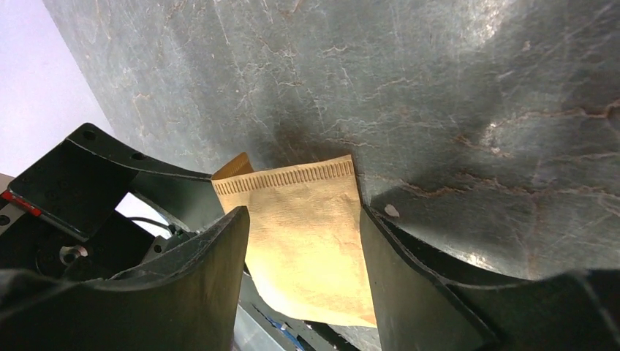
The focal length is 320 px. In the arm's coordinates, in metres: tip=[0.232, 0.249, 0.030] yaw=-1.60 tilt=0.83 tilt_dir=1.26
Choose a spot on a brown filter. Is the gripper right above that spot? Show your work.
Brown filter: at (304, 256)
Spot straight below the gripper: (311, 208)
Gap right in the picture ≈ 0.000 m
Gap up in the picture ≈ -0.032 m
Picture right, in the arm's axes = (cos(yaw), sin(yaw)) = (cos(-1.60), sin(-1.60)) = (-0.029, -1.000)
Picture up, in the arm's axes = (-sin(yaw), cos(yaw)) = (1.000, -0.029)
Move = gap right · picture right + gap up · picture up = 0.000 · (-0.029, -1.000) + (-0.032) · (1.000, -0.029) = (-0.032, 0.001) m
Goal = tip + move = (0.232, 0.249) + (-0.032, 0.001) = (0.200, 0.250) m
Length of the move = √((-0.032)² + 0.001²) = 0.032 m
Lined up (within 0.02 m)? 0.032 ≥ 0.02, so no
